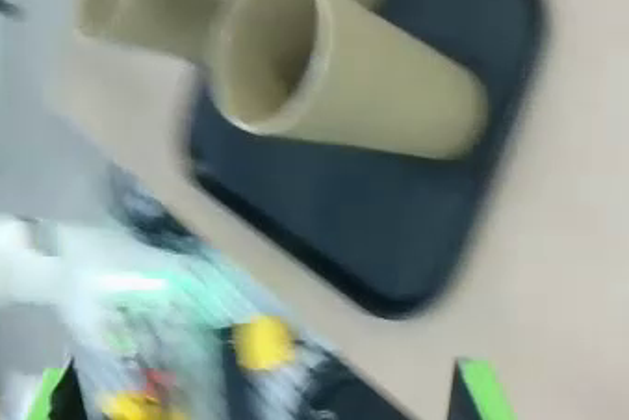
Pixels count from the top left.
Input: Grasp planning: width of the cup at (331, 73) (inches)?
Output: Looks like 2.9in.
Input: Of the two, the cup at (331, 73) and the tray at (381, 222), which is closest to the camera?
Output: The cup, I think.
